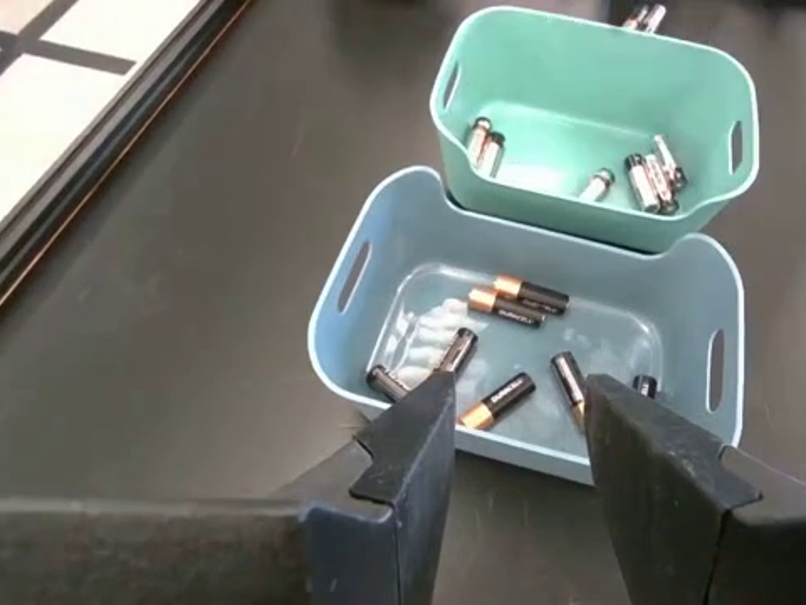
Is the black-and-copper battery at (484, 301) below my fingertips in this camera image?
No.
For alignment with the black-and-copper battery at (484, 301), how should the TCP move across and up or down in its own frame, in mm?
Move the gripper 3mm left and 57mm down.
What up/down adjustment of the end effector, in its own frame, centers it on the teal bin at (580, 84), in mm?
It's 74mm up.
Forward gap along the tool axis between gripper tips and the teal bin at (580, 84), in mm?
356mm more.
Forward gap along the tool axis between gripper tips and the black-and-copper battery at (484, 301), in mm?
Close to 223mm.
